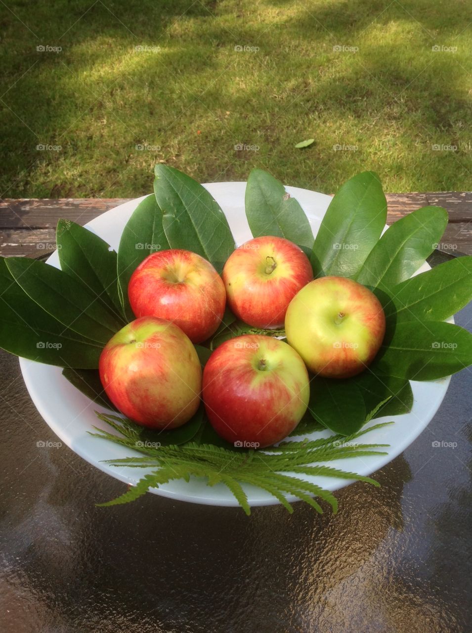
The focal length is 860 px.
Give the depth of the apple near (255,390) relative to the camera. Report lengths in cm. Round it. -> 60
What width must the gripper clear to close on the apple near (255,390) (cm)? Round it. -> 7
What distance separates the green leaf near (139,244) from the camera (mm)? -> 703
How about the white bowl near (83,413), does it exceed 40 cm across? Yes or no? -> no
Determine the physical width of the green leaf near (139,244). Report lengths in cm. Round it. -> 4
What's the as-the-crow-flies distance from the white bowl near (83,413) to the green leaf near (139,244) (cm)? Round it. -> 17
